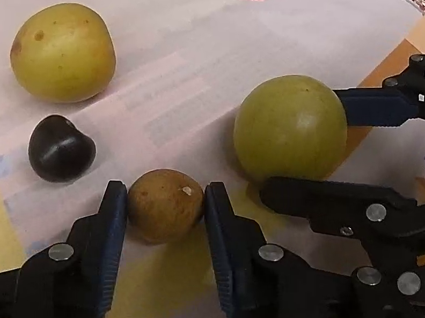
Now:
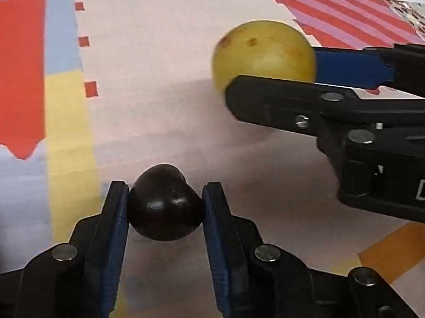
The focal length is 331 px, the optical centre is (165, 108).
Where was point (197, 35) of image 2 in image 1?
out of view
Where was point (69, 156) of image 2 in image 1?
out of view
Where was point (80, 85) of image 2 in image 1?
out of view
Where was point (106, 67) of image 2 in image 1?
out of view
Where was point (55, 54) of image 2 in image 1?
out of view
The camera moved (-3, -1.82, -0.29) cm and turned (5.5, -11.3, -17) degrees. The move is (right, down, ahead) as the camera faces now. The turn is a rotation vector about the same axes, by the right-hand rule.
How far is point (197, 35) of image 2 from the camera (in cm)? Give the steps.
Same point in image 1: out of view, so can't triangulate
Depth by eye ≈ 24.2 cm
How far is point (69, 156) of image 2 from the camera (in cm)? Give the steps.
Same point in image 1: out of view, so can't triangulate
Depth by eye ≈ 16.0 cm
